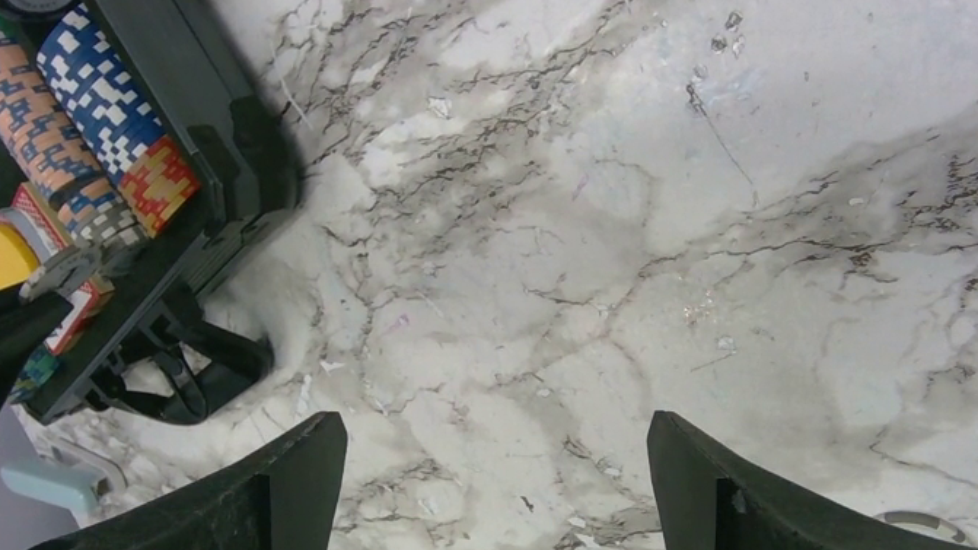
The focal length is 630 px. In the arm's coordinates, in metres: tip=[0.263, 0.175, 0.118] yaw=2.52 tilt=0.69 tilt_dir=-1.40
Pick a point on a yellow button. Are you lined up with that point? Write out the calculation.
Yellow button: at (9, 260)
Going straight down, the gripper lands at: (653, 297)
Gap right in the picture ≈ -0.305 m
Gap up in the picture ≈ -0.006 m (measured parallel to the ground, though from here the point appears above the landing spot)
Picture right, in the arm's axes = (cos(yaw), sin(yaw)) = (cos(2.52), sin(2.52)) = (-0.813, 0.582)
Picture up, in the arm's axes = (-sin(yaw), cos(yaw)) = (-0.582, -0.813)
Move = gap right × picture right + gap up × picture up = -0.305 × (-0.813, 0.582) + (-0.006) × (-0.582, -0.813) = (0.251, -0.173) m
New position = tip + move = (0.263, 0.175) + (0.251, -0.173) = (0.514, 0.002) m
Distance to move = √(0.251² + (-0.173)²) = 0.305 m
Lined up (within 0.02 m)? 0.305 ≥ 0.02, so no
